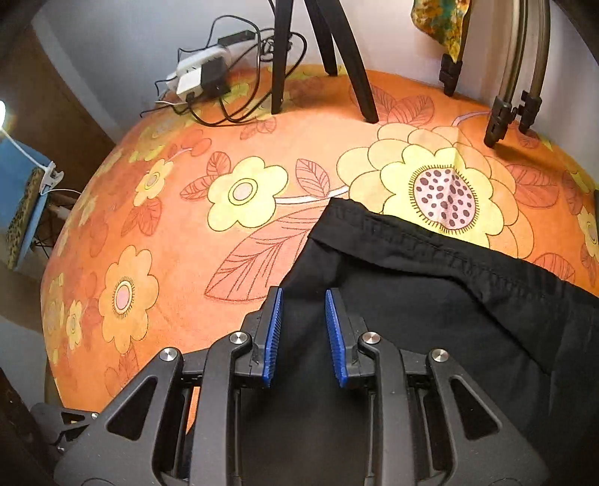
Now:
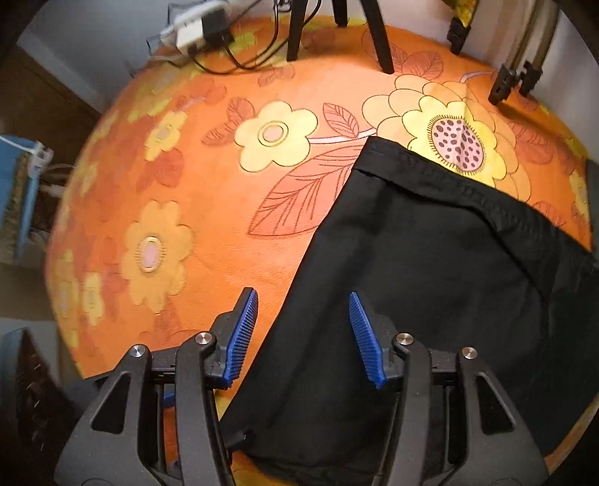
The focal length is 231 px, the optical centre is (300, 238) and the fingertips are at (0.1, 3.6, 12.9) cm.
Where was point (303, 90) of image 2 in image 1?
[280, 145]
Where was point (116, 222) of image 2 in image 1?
[100, 260]
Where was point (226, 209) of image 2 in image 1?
[189, 266]
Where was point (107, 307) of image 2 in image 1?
[84, 336]
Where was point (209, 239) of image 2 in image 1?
[170, 294]
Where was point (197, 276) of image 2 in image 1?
[157, 327]
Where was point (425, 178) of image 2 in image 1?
[393, 246]
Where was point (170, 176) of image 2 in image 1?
[148, 224]
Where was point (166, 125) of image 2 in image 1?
[155, 173]
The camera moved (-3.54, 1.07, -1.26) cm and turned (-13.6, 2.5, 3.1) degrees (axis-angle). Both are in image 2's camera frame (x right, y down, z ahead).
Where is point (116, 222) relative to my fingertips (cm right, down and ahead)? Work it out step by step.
Match in image 1: (100, 260)
Lens distortion: too large to triangulate
Depth ≈ 20.6 cm
Right of the camera ≈ -21.6 cm
Down from the camera ≈ -1.8 cm
Offset = (right, down, depth) - fingertips = (-21.6, -1.8, 20.6) - (0.1, 3.6, 12.9) = (-21.7, -5.4, 7.7) cm
Between the fingers? no
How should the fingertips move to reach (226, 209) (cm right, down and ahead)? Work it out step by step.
Match in image 1: (189, 266)
Lens distortion: too large to triangulate
Depth ≈ 17.4 cm
Right of the camera ≈ -5.8 cm
Down from the camera ≈ -2.3 cm
Offset = (right, down, depth) - fingertips = (-5.8, -2.3, 17.4) - (0.1, 3.6, 12.9) = (-5.9, -5.9, 4.5) cm
Between the fingers? no
